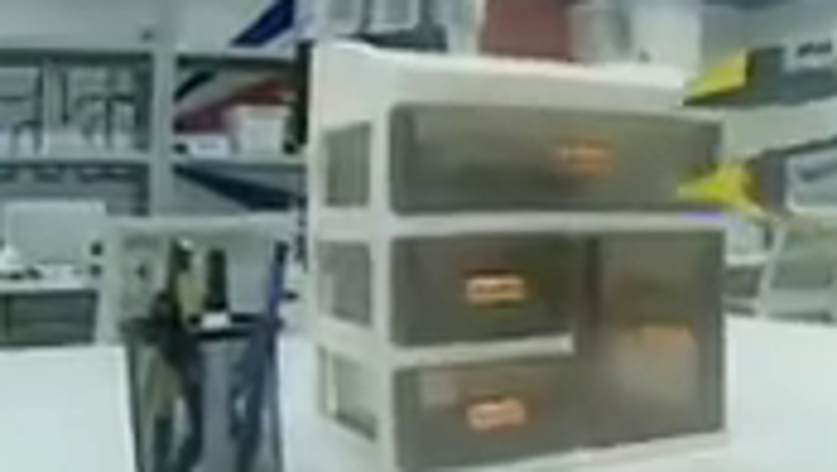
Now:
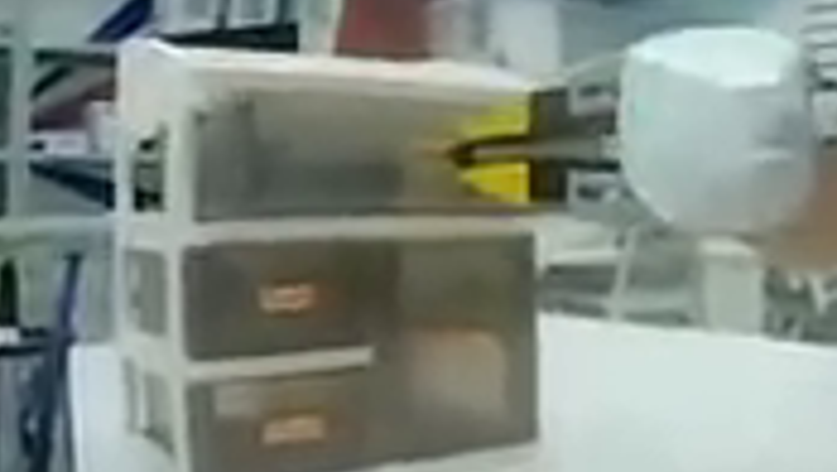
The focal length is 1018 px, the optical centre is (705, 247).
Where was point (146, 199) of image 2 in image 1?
[341, 194]
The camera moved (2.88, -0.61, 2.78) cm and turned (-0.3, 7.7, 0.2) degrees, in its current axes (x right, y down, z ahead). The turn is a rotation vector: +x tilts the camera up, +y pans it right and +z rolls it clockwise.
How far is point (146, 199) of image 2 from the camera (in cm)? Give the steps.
Match in image 1: (341, 194)
Lens distortion: too large to triangulate
Depth by eye ≈ 52.4 cm
